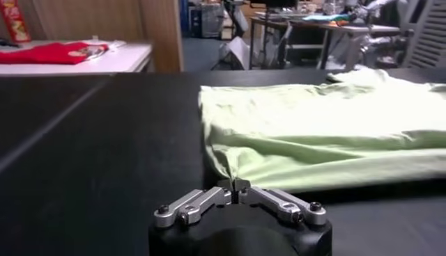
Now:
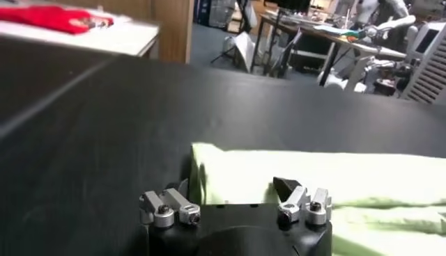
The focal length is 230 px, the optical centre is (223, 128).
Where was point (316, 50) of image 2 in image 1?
[310, 41]
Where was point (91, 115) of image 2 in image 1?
[95, 127]
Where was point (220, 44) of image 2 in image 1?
[216, 53]
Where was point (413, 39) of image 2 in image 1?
[405, 11]
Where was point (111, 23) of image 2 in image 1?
[107, 48]
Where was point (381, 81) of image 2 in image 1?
[382, 59]
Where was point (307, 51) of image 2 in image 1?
[302, 43]
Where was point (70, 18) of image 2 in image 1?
[69, 51]
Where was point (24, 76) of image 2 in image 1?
[34, 105]
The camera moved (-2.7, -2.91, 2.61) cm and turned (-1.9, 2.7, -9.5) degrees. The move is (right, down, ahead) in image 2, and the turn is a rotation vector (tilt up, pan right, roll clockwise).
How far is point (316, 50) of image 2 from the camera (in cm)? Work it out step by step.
Match in image 1: (310, 41)
Lens distortion: small
With the camera's turn undone = (310, 41) rotated by (1.9, -2.7, 9.5) degrees = (312, 49)
Parallax in x = 312 - 316 = -4 px, too small to triangulate
Estimated depth ≈ 381.3 cm
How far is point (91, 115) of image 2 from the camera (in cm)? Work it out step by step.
Match in image 1: (95, 127)
Lens distortion: small
With the camera's turn undone = (95, 127) rotated by (1.9, -2.7, 9.5) degrees = (83, 97)
Parallax in y = 97 - 115 = -18 px
Pixels from centre = 97 - 128 = -31 px
Depth = (focal length × move down - pixels from centre × move ahead) / parallax = (230 × (-2.91) - (-31) × 2.61) / (-18) = (-669.3 - (-80.91)) / (-18) = -588.39 / (-18) = 32.7 cm
